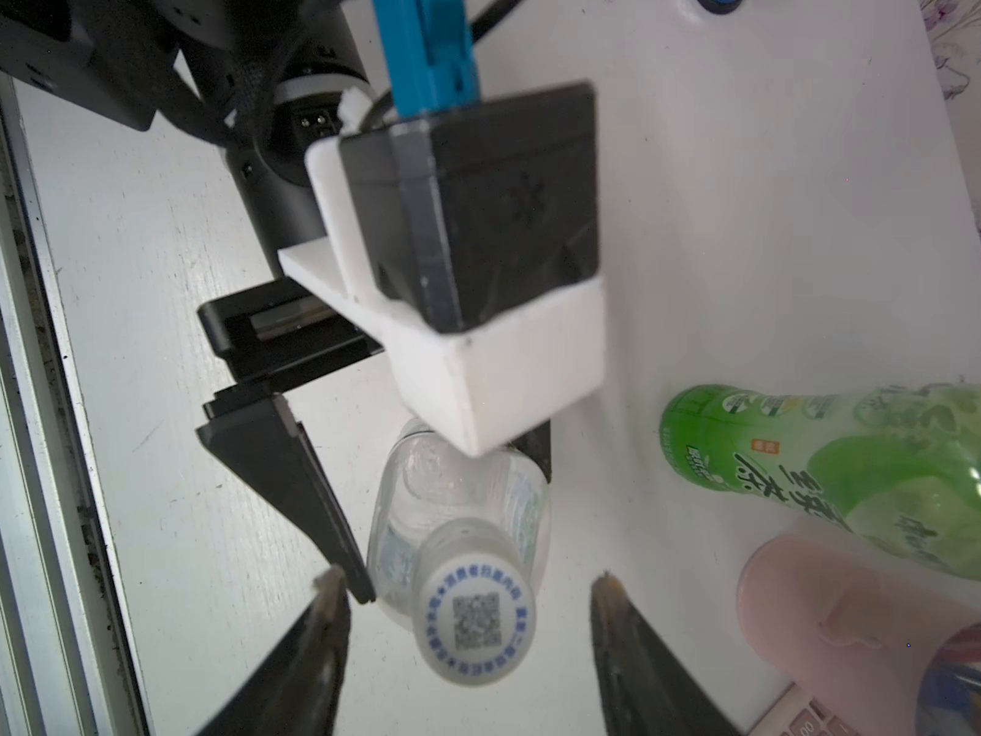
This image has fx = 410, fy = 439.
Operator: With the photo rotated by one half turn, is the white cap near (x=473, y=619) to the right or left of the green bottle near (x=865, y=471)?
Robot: right
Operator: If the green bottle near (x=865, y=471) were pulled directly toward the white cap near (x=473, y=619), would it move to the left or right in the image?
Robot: left
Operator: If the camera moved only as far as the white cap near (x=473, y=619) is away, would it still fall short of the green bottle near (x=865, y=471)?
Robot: yes
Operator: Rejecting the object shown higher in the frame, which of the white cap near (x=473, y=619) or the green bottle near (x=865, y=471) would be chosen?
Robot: the white cap
